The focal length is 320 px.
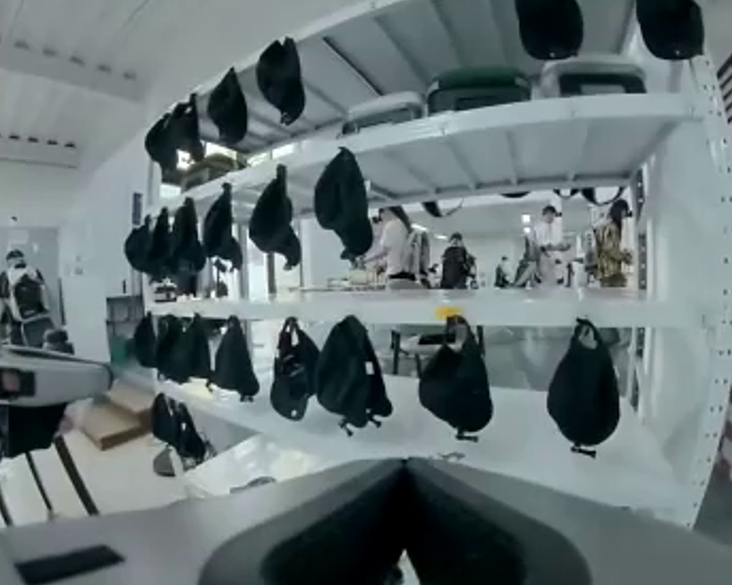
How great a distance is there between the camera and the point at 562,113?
534mm

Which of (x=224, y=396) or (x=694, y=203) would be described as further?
(x=224, y=396)

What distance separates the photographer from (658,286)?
0.83 m

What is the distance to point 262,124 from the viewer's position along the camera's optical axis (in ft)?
4.92

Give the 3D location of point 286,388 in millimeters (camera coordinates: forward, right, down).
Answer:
(913, -236, 276)

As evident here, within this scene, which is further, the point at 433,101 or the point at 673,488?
the point at 433,101

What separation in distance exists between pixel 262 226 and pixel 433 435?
71.2 centimetres

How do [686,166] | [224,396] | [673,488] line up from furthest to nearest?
[224,396] > [686,166] > [673,488]

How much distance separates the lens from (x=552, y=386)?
0.56 metres

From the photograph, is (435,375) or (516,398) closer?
(435,375)

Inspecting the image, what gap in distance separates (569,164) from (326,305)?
86.7cm

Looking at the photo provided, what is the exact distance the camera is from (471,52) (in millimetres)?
948

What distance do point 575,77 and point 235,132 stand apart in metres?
1.02

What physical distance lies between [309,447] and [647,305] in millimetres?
897

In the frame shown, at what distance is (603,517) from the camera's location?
0.05 meters

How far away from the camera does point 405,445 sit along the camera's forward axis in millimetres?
739

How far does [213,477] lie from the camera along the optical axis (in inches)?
54.82

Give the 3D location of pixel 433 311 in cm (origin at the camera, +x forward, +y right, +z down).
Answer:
(69.6, 14.7, 4.2)

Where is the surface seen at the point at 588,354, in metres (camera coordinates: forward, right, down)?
(0.501, 0.408, 0.113)

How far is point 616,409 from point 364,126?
3.407 feet

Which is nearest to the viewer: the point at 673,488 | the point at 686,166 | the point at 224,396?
the point at 673,488

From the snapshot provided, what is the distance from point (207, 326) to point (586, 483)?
124.0 cm

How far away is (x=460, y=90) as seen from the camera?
2.616 ft
